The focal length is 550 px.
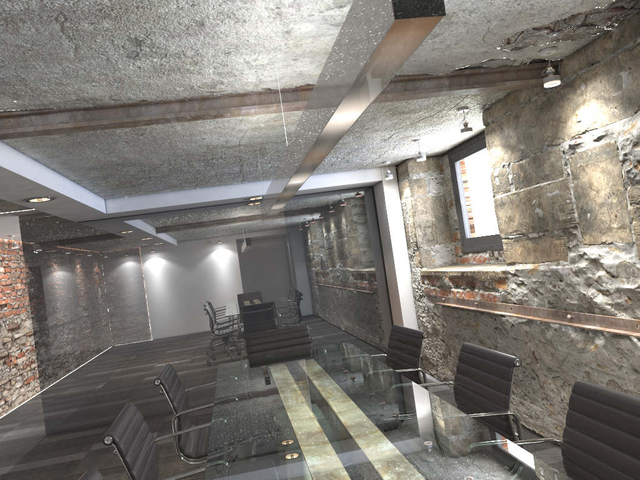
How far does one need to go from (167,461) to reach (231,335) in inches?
69.4

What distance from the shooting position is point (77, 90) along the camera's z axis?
7.48 feet

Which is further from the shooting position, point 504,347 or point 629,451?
point 504,347

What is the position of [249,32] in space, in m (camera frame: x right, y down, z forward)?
(-0.25, -0.73, 1.96)

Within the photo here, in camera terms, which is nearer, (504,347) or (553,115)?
(553,115)

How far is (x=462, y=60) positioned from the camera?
103 inches

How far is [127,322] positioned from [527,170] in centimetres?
408

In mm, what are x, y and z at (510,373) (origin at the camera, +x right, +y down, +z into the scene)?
(737, 515, 2141)

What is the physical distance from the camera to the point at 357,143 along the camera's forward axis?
13.9ft

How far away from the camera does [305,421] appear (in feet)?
7.02

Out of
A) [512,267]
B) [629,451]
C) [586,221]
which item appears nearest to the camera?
[629,451]

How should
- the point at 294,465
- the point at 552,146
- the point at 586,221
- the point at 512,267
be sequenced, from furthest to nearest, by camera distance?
the point at 512,267 > the point at 552,146 > the point at 586,221 > the point at 294,465

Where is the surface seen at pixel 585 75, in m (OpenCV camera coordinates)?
(1.27, -0.79, 2.66)

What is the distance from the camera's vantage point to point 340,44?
3.39 feet

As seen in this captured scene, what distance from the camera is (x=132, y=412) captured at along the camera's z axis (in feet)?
7.33

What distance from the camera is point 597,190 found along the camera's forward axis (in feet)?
8.80

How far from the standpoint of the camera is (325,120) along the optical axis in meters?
1.27

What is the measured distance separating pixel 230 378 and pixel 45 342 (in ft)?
10.2

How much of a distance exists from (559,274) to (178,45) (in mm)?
2299

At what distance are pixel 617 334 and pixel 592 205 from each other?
2.07 feet

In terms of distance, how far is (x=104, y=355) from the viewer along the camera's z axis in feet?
18.0

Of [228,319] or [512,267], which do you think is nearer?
[512,267]

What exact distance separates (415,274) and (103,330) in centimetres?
315
